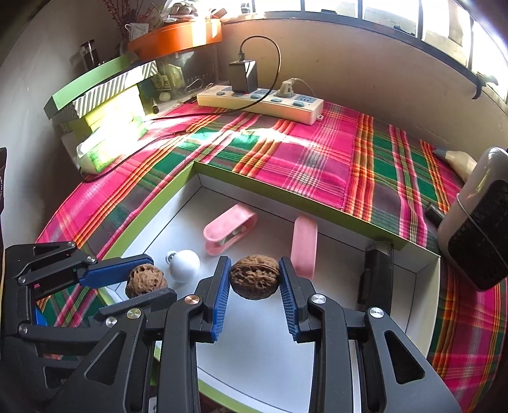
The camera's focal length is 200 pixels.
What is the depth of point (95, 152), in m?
0.230
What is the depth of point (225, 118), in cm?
31.5
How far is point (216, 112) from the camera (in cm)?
33.8
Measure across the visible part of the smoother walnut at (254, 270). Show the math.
True size ≈ 2.7 cm
Edges: (254, 254), (254, 300)
Size in the image = 300 − 254 = 46 px
